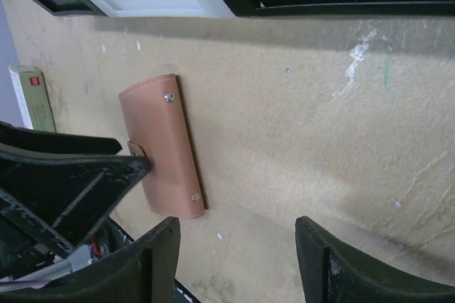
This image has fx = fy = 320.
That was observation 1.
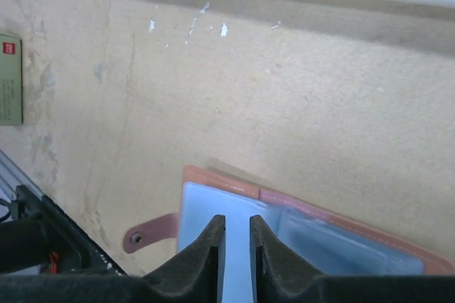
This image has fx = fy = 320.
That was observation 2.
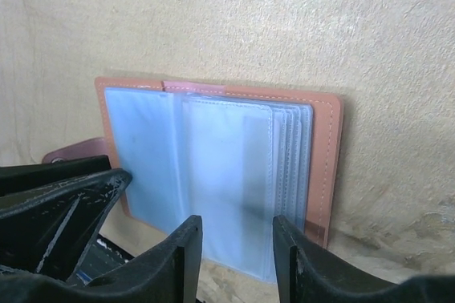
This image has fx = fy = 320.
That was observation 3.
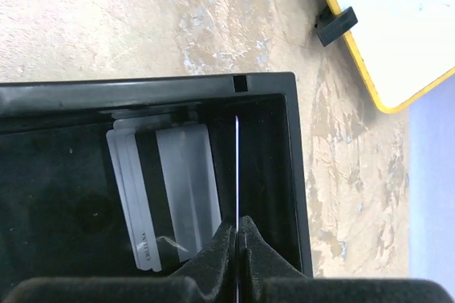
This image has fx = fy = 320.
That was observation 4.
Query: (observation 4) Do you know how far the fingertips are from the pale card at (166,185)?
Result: 6.4 cm.
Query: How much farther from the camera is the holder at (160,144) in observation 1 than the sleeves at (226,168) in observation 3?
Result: 7.4 cm.
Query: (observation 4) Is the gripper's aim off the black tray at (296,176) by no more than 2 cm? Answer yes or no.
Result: No.
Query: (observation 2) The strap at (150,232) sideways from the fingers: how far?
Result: Left 6.2 cm.
